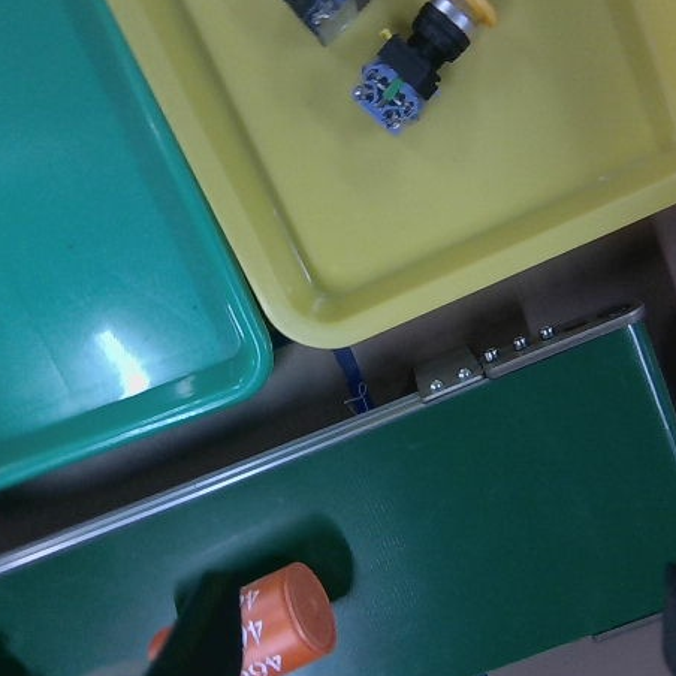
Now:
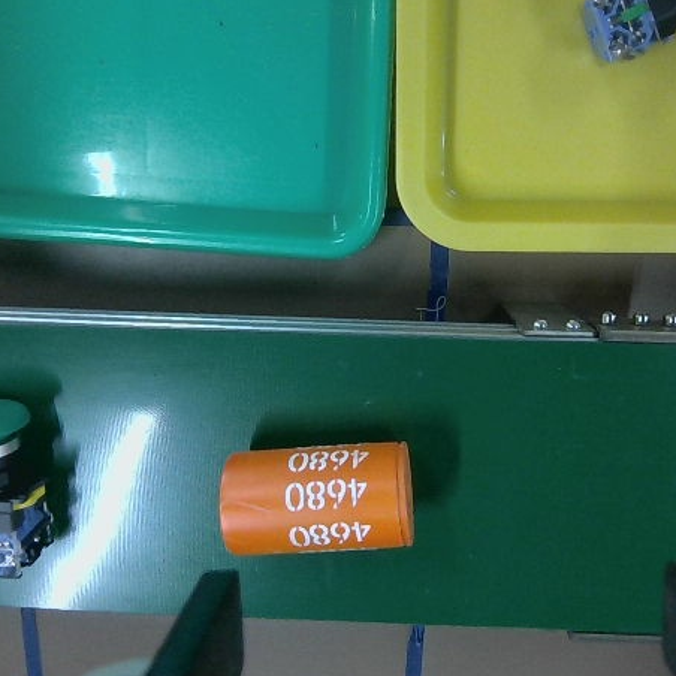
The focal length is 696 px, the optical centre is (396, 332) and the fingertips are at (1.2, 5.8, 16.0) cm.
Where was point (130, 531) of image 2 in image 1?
out of view
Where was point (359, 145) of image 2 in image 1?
[224, 294]
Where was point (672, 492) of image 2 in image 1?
[624, 485]
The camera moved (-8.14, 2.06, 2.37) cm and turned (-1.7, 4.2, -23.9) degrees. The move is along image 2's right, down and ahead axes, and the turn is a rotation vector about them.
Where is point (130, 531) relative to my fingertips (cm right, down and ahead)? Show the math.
Same point in image 1: out of view, so can't triangulate
Depth by eye ~ 34.1 cm
Right of the camera = (x - centre x) * depth / focal length = (130 - 396) * 34.1 / 696 = -13.0 cm
Down from the camera = (y - centre y) * depth / focal length = (531 - 332) * 34.1 / 696 = 9.7 cm
From the fingertips = (right, down, depth) - fingertips = (-13.0, 9.7, 34.1) - (1.2, 5.8, 16.0) = (-14.2, 3.9, 18.1) cm
Between the fingers? no
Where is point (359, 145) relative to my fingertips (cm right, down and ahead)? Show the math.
Same point in image 1: (224, 294)
Lens distortion: small
Corrected for the turn = (224, 294) rotated by (1.7, -4.2, 23.9) degrees = (205, 194)
Disparity in x = 205 - 359 = -154 px
Pixels from centre = 205 - 396 = -191 px
Depth = (focal length * move right - pixels from centre * move ahead) / disparity = (696 * (-8.14) - (-191) * 2.37) / (-154) = (-5665.44 - (-452.67)) / (-154) = -5212.77 / (-154) = 33.8 cm
Right of the camera = (x - centre x) * depth / focal length = (359 - 396) * 33.8 / 696 = -1.8 cm
Down from the camera = (y - centre y) * depth / focal length = (145 - 332) * 33.8 / 696 = -9.1 cm
From the fingertips = (right, down, depth) - fingertips = (-1.8, -9.1, 33.8) - (1.2, 5.8, 16.0) = (-3.0, -14.9, 17.8) cm
Between the fingers? no
